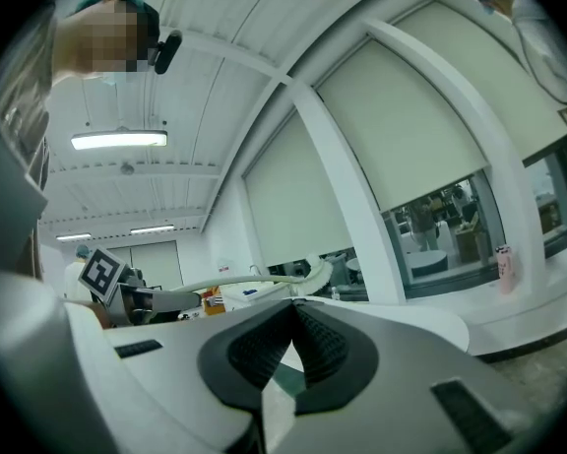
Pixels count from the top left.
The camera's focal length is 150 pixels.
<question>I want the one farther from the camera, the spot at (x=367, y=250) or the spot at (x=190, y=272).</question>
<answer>The spot at (x=190, y=272), it's more distant.</answer>
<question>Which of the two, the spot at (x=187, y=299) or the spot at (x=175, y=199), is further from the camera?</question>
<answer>Farther: the spot at (x=175, y=199)</answer>
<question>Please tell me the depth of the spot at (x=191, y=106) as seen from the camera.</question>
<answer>Roughly 1.31m from the viewpoint.</answer>
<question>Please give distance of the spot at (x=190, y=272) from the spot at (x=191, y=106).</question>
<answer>About 4.80m.</answer>
